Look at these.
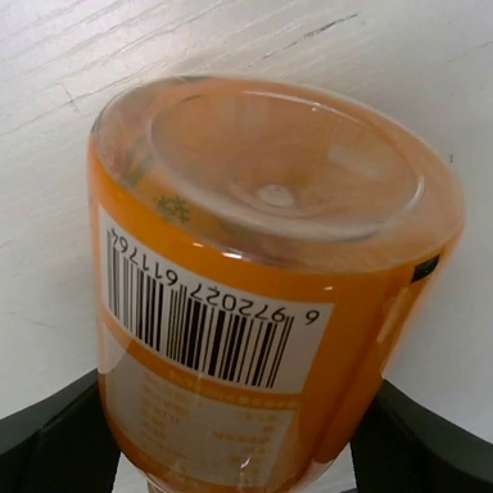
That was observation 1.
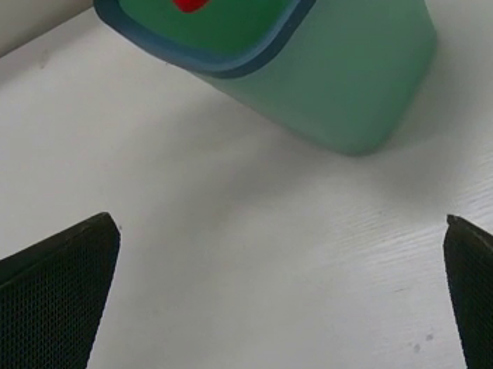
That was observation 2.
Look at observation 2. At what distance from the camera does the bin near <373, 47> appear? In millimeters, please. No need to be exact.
459 mm
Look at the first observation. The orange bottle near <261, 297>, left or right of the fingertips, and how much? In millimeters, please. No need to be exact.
Right: 7 mm
